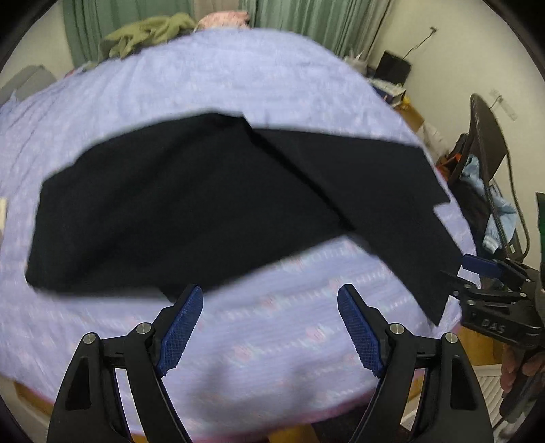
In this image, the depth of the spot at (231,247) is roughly 9.2 inches.
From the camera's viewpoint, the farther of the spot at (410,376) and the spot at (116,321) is the spot at (116,321).
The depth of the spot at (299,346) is 8.6 inches.
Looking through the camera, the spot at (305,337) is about 8.9 inches away.
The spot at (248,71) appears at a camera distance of 18.8 inches.
